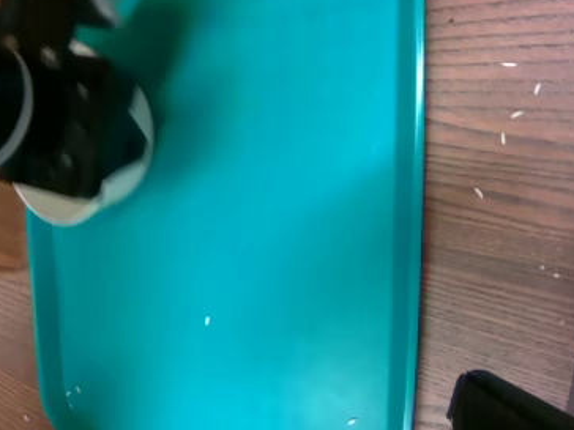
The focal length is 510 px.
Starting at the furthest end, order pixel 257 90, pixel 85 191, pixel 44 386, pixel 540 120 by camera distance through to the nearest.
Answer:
pixel 44 386, pixel 257 90, pixel 540 120, pixel 85 191

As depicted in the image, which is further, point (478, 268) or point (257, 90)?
point (257, 90)

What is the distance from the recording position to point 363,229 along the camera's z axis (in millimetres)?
312

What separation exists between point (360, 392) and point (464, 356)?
0.066 m

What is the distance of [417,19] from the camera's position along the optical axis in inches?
11.00

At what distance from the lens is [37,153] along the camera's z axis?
0.218m

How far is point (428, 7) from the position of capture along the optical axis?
0.283m

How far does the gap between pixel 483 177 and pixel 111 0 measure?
0.212 meters

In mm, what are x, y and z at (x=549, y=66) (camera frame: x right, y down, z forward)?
(126, -72, 268)

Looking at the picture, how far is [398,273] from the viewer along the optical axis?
12.11 inches

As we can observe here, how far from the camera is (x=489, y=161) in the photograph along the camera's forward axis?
28.4 cm

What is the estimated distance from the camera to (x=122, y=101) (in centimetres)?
22.7

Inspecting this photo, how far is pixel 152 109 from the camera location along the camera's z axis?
13.81 inches

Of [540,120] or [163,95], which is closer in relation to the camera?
[540,120]

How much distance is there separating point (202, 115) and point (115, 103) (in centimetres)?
11.7

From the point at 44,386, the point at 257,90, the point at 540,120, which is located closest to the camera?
the point at 540,120

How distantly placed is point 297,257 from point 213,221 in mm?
63

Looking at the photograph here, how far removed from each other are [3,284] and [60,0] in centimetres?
30.9

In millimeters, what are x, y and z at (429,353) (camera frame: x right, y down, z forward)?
(81, 80, 311)

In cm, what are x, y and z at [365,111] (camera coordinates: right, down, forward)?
(4.3, -5.9, 30.1)

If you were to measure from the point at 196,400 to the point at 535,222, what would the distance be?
0.828 feet

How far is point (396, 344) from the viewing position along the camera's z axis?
1.029 feet

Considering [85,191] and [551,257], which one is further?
[551,257]
